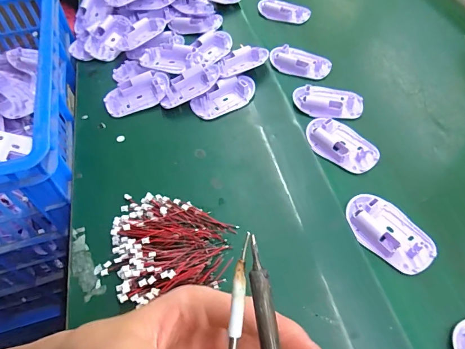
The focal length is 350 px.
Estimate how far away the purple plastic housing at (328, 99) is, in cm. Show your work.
Endpoints: (292, 98), (363, 109)
Actual span ~ 10.3 cm
Apparent span = sqrt((363 - 292)**2 + (109 - 98)**2) = 72 px
Distance from the camera = focal length * actual span / apparent span = 350 * 10.3 / 72 = 50.1 cm
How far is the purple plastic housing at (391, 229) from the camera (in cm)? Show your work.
Endpoints: (348, 202), (431, 264)
Actual span ~ 11.2 cm
Apparent span = sqrt((431 - 348)**2 + (264 - 202)**2) = 104 px
Distance from the camera = focal length * actual span / apparent span = 350 * 11.2 / 104 = 37.7 cm
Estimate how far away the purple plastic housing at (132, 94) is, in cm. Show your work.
Endpoints: (104, 106), (169, 79)
Actual span ~ 10.4 cm
Apparent span = sqrt((169 - 104)**2 + (106 - 79)**2) = 70 px
Distance from the camera = focal length * actual span / apparent span = 350 * 10.4 / 70 = 52.0 cm
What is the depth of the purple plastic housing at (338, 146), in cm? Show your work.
Endpoints: (307, 126), (375, 164)
Actual span ~ 10.2 cm
Apparent span = sqrt((375 - 307)**2 + (164 - 126)**2) = 78 px
Distance from the camera = focal length * actual span / apparent span = 350 * 10.2 / 78 = 45.8 cm
